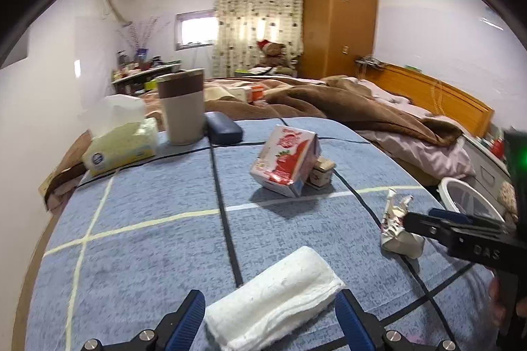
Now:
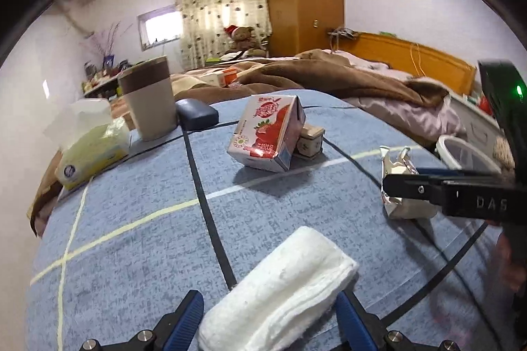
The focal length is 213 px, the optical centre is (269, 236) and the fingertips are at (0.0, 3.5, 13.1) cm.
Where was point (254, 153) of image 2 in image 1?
[273, 178]
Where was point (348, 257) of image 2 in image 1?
[337, 277]
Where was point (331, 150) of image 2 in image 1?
[339, 183]
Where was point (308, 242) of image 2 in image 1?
[307, 260]
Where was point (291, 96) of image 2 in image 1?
[311, 132]
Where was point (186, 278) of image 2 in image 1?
[201, 274]
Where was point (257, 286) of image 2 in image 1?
[262, 287]
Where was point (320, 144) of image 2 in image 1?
[330, 176]
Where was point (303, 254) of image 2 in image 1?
[302, 268]
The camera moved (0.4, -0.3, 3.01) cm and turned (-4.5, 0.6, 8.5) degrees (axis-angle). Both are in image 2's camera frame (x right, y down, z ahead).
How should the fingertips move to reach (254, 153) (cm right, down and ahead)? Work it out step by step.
Match in image 1: (273, 178)
Lens distortion: small
With the camera's turn undone = (273, 178) rotated by (4.5, -0.6, -8.5) degrees = (261, 160)
Shift in x = 261 − 254 = 7 px, too small to triangulate
Depth by eye ≈ 16.8 cm
Right of the camera ≈ -1.2 cm
Down from the camera ≈ -6.9 cm
Offset = (right, down, depth) − fingertips = (-1.2, -6.9, 16.8) − (0.0, 3.5, 13.1) = (-1.2, -10.4, 3.7) cm
Between the fingers? no
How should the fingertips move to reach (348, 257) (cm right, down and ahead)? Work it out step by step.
Match in image 1: (337, 277)
Lens distortion: small
With the camera's turn undone = (337, 277) rotated by (4.5, -0.6, -8.5) degrees = (338, 250)
Shift in x = 338 − 348 = -10 px
Pixels from centre = 338 − 269 = 69 px
Depth = (focal length × move right − pixels from centre × move ahead) / shift = (213 × 0.4 − 69 × 3.01) / (-10) = (85.2 − 207.69) / (-10) = -122.49 / (-10) = 12.2 cm
Right of the camera ≈ 4.8 cm
Down from the camera ≈ 1.3 cm
Offset = (right, down, depth) − fingertips = (4.8, 1.3, 12.2) − (0.0, 3.5, 13.1) = (4.8, -2.2, -0.9) cm
Between the fingers? no
